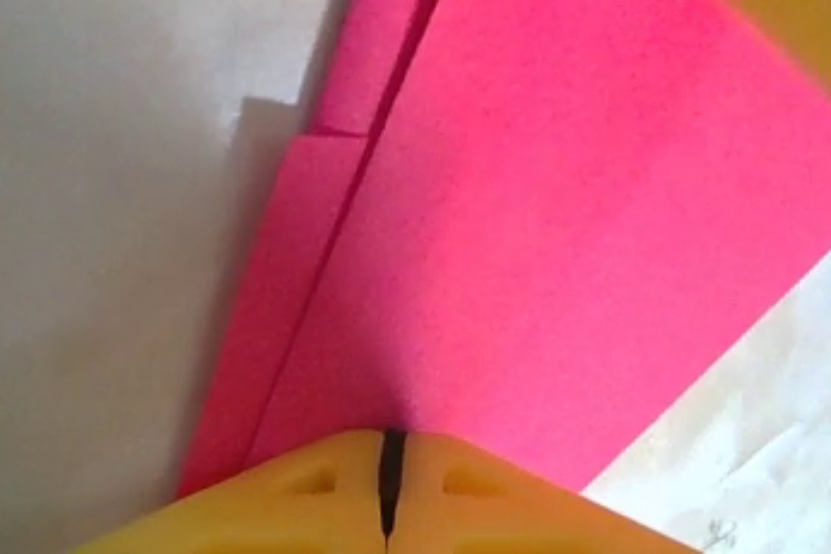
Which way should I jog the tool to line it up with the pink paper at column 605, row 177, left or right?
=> Right
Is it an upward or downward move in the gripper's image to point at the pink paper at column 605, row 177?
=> Up
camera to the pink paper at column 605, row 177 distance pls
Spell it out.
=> Nine centimetres
